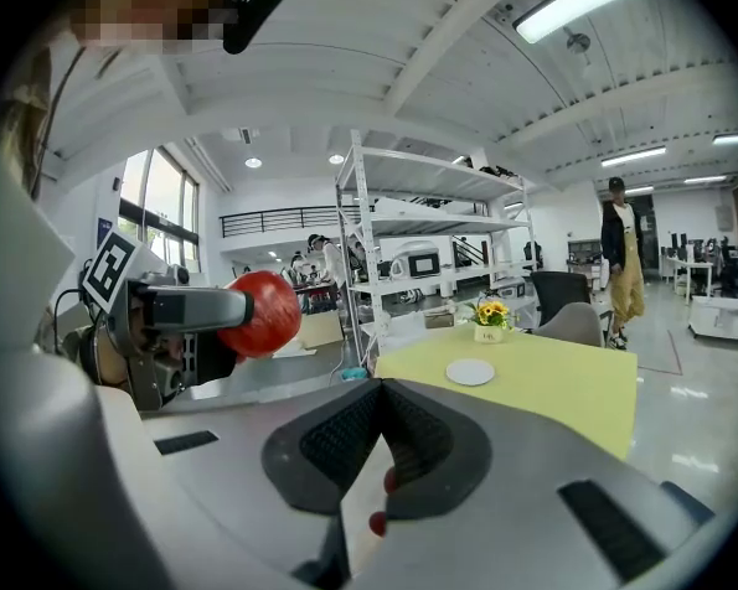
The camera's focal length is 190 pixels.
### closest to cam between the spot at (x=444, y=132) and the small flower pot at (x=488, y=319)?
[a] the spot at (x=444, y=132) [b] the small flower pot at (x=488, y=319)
b

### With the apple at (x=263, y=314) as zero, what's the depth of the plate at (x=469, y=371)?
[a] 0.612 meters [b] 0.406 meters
b

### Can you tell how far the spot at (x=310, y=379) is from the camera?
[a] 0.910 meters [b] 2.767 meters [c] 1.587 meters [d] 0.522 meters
c

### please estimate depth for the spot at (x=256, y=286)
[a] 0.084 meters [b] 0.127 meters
b

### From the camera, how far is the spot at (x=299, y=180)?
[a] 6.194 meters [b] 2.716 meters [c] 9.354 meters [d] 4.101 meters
a

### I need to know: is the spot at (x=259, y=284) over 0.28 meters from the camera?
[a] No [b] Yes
a

